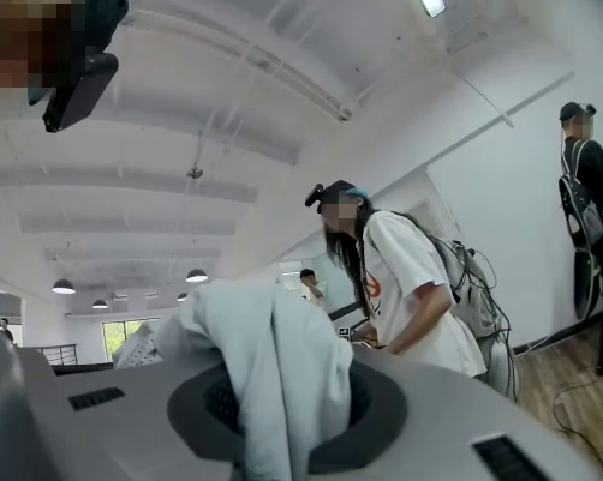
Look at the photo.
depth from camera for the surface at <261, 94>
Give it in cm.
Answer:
210 cm
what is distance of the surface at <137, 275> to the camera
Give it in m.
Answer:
5.16 m
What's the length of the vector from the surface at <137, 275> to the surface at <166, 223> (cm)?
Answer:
329 cm
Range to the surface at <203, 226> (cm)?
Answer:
474 cm
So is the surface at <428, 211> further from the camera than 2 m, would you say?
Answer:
Yep
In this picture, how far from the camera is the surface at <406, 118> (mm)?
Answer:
1940 mm
